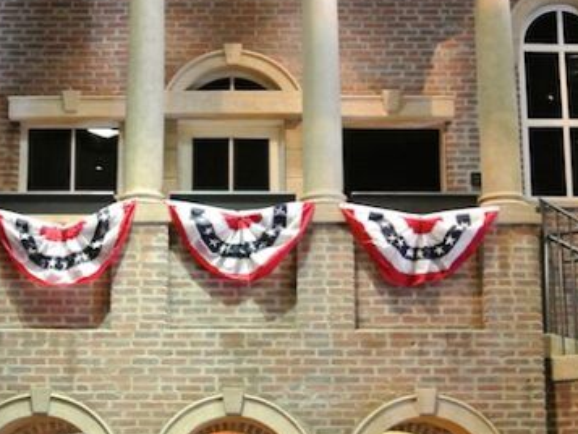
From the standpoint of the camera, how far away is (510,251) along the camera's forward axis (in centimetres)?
1221

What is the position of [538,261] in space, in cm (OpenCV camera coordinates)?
(217, 39, 1228)

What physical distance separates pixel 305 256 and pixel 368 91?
10.3 feet

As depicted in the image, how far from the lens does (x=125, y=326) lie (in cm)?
1186

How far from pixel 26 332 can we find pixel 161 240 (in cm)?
140

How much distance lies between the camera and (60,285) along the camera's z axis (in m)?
12.0

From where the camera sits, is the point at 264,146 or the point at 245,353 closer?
the point at 245,353

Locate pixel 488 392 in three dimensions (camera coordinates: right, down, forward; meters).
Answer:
(1.69, 1.49, 11.90)

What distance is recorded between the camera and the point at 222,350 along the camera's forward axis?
38.8 feet

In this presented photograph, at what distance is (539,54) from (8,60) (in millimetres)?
5678

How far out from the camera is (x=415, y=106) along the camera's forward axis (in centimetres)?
1453

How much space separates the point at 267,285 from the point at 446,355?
1652mm

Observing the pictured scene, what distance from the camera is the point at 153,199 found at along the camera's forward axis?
12.2m

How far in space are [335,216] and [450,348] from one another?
4.97 ft

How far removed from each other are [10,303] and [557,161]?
240 inches

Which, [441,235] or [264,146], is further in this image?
[264,146]

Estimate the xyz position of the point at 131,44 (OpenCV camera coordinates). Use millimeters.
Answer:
(-1449, -1592, 12777)

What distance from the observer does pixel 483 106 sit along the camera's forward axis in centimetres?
1279

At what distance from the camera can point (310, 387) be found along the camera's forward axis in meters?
11.8

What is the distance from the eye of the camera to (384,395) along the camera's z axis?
38.9ft
